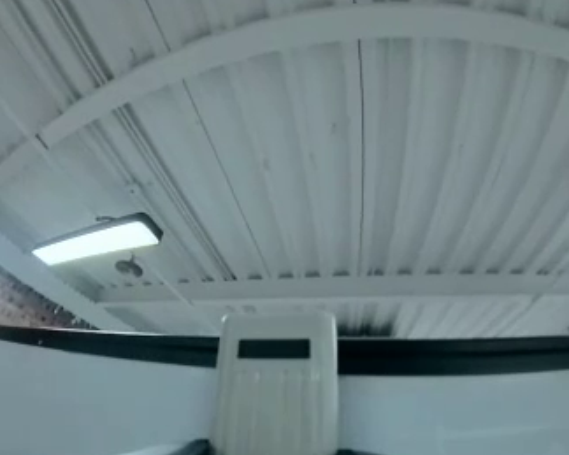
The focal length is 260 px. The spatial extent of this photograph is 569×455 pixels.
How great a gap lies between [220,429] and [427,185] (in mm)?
1667

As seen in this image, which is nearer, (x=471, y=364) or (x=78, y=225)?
(x=471, y=364)

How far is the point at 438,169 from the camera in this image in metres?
1.40

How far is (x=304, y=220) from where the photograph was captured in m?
1.78

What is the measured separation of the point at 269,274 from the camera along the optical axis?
2.27m

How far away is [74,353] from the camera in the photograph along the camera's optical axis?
137 mm

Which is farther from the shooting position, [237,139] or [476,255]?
[476,255]

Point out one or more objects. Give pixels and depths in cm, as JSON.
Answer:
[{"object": "eraser", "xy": [273, 445], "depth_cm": 7.4}]

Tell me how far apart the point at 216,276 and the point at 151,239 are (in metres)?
1.13

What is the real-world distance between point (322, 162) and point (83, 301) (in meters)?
2.85

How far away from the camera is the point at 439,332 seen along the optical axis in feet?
9.22

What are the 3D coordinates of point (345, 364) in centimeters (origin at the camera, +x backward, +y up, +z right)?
(-13.2, -7.4, 3.5)

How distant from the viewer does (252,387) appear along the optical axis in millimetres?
86

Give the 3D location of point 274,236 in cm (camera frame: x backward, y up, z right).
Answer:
(-191.7, -6.0, -6.9)

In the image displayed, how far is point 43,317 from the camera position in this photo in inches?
75.85

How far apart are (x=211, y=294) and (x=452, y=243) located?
2.04 m

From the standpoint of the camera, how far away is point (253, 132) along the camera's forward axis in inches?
54.06

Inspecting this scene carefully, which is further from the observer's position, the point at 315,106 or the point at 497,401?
the point at 315,106
